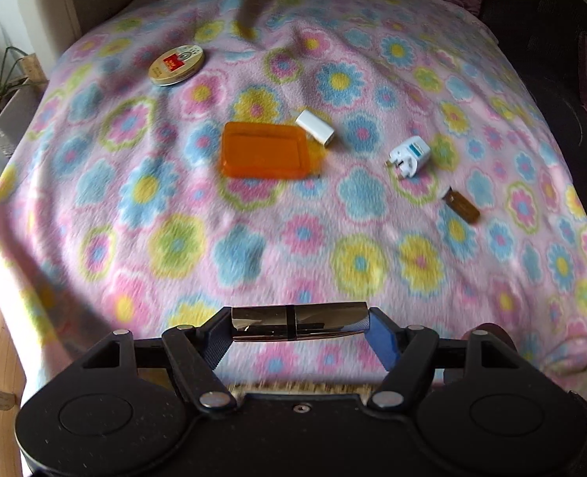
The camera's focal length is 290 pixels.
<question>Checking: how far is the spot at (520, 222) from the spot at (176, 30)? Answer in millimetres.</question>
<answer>549</answer>
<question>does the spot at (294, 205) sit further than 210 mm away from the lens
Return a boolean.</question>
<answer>True</answer>
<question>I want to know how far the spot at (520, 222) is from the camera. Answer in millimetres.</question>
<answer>303</answer>
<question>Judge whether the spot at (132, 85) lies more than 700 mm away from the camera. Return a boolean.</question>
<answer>False</answer>
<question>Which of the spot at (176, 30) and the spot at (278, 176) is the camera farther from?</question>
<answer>spot at (176, 30)</answer>
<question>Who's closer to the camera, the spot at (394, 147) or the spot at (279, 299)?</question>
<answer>spot at (279, 299)</answer>
